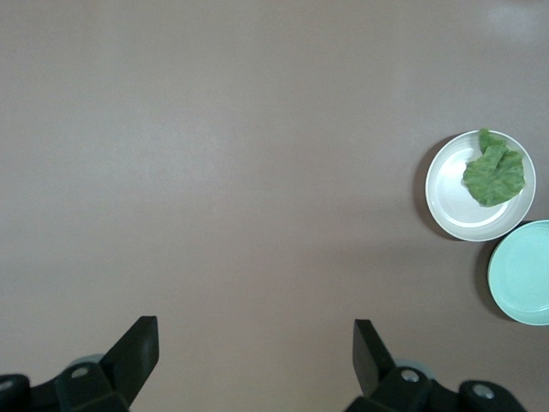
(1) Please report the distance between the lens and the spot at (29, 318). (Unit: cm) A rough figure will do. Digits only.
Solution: 63
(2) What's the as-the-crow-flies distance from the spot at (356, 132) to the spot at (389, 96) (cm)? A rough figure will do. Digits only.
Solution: 9
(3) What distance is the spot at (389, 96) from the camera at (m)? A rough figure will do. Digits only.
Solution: 0.60
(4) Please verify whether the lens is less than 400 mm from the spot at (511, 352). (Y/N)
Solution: N
